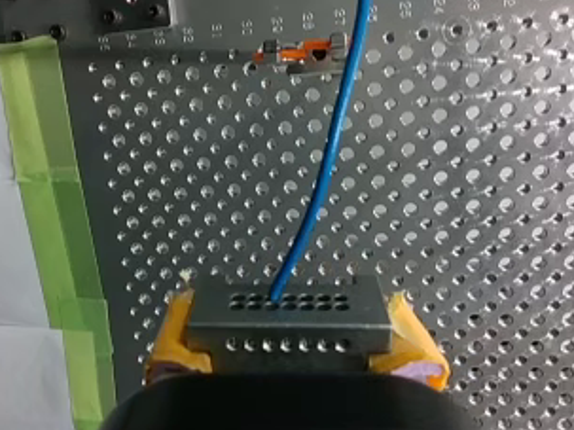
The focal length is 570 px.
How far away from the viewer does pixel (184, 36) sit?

Looks like 38.1cm.

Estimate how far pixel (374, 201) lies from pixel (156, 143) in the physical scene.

My estimate is 15.7cm.

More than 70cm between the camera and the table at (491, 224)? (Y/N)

N

